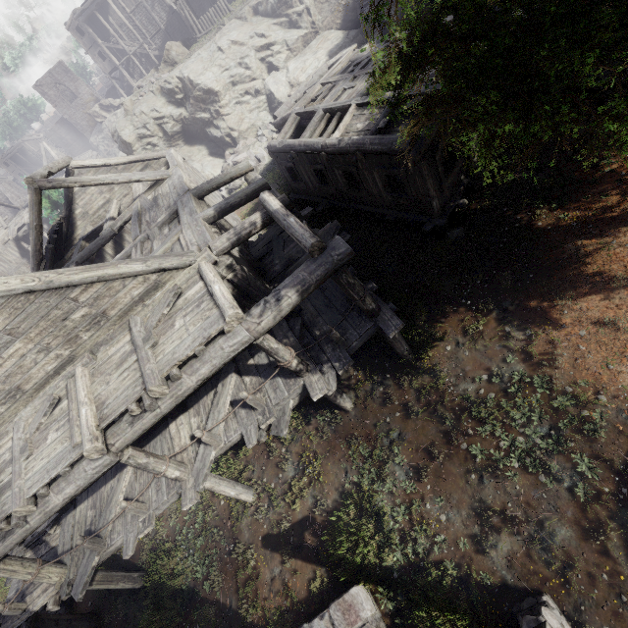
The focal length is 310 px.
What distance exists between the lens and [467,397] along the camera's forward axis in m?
8.33

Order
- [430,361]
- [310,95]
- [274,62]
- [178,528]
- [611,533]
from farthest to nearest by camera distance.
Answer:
[274,62], [310,95], [178,528], [430,361], [611,533]

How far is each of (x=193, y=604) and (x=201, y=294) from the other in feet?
30.9

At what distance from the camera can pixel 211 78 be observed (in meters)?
22.4

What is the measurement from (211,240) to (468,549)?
941 centimetres

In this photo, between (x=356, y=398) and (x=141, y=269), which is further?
(x=356, y=398)

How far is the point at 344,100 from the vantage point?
43.0 ft

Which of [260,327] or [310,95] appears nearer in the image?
[260,327]

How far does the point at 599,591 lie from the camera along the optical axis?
5684 mm

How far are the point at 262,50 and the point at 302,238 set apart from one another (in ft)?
79.6

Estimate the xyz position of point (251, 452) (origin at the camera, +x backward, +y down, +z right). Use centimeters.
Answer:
(-1107, 490, -220)

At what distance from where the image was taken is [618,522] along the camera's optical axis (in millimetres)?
5961

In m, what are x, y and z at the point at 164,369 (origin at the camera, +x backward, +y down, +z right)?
(-6.92, 1.22, -3.30)

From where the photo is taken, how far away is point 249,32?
22.7m

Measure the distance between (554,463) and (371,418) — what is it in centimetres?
439

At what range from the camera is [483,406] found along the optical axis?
26.5ft

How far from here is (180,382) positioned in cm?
700

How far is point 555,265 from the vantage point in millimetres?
8852

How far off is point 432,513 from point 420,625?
2035 millimetres

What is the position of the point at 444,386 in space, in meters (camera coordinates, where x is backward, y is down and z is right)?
(-8.80, 2.02, 3.67)

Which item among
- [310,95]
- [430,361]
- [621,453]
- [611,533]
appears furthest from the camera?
[310,95]

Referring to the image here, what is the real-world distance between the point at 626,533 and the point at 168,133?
105 feet
